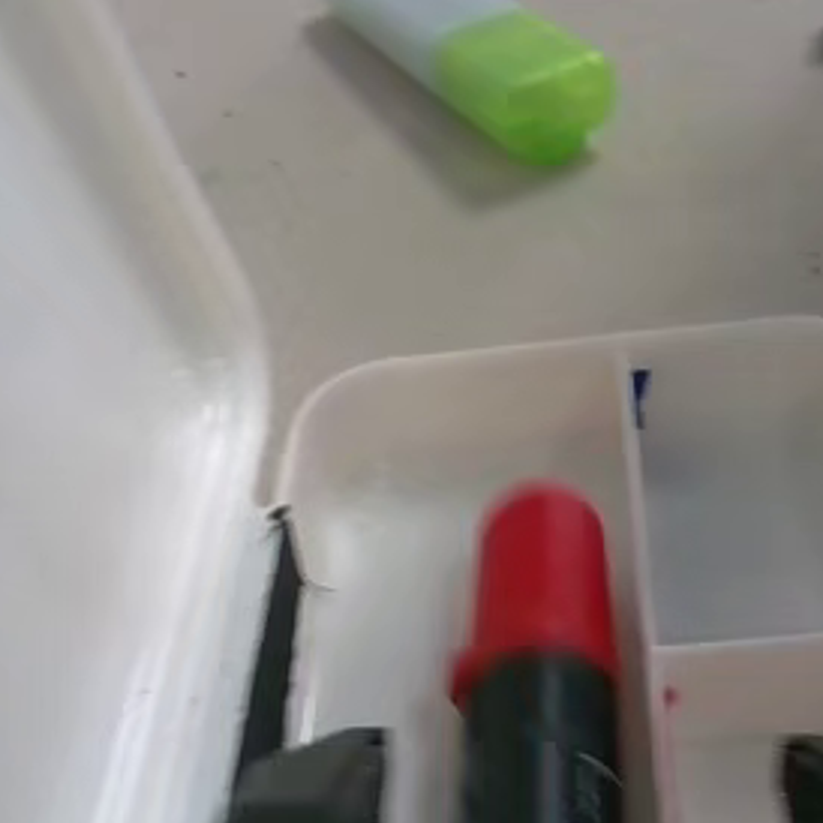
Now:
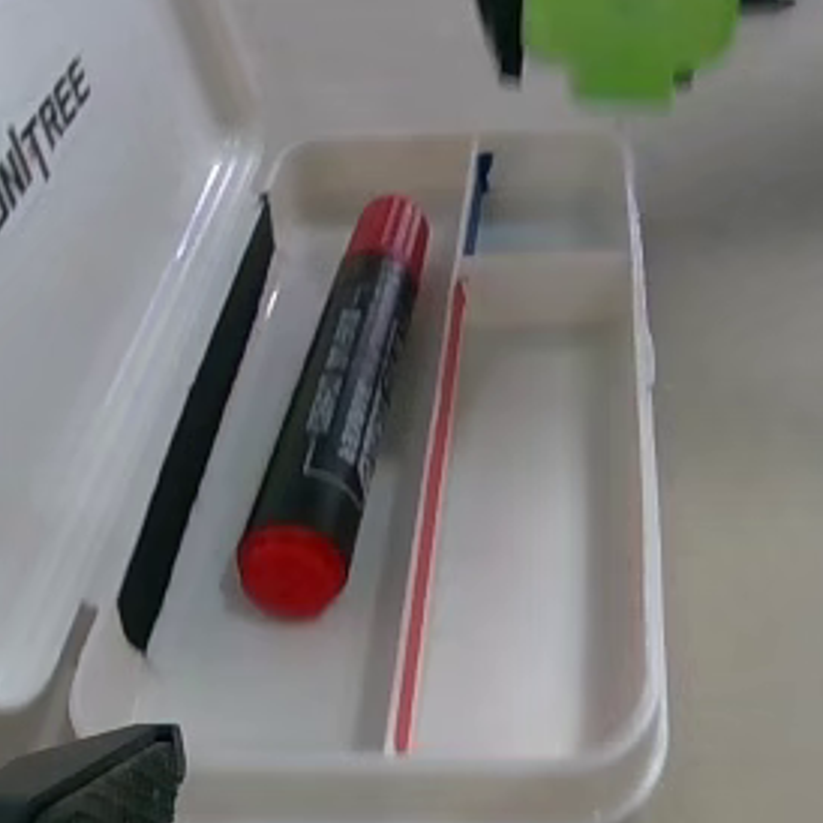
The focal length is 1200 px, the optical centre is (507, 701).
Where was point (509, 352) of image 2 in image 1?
[765, 799]
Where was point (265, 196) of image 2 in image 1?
[281, 511]
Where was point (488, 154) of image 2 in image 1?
[642, 372]
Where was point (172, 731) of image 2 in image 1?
out of view
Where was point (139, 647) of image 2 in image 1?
out of view
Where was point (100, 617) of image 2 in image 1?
out of view
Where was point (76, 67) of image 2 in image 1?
out of view
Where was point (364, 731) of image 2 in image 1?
out of view
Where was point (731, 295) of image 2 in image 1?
out of view
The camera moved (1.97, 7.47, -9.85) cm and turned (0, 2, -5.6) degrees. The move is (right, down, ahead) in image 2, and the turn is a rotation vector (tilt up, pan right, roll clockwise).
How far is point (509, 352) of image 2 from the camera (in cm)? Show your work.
Match in image 1: (765, 799)
Lens distortion: small
With the camera's turn undone = (765, 799) rotated by (0, -2, 5.6) degrees = (711, 821)
Parallax in y = 821 - 352 = 469 px
Pixels from centre = 821 - 701 = 120 px
Depth = (focal length · move down - pixels from centre · move ahead) / parallax = (1200 · 7.47 - 120 · (-9.85)) / 469 = (8964 - (-1182)) / 469 = 10146 / 469 = 21.6 cm
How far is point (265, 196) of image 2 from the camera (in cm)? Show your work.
Match in image 1: (281, 511)
Lens distortion: small
With the camera's turn undone = (281, 511) rotated by (0, -2, 5.6) degrees = (257, 486)
Parallax in y = 486 - 196 = 290 px
Pixels from centre = 486 - 701 = -215 px
Depth = (focal length · move down - pixels from centre · move ahead) / parallax = (1200 · 7.47 - (-215) · (-9.85)) / 290 = (8964 - 2117.75) / 290 = 6846.25 / 290 = 23.6 cm
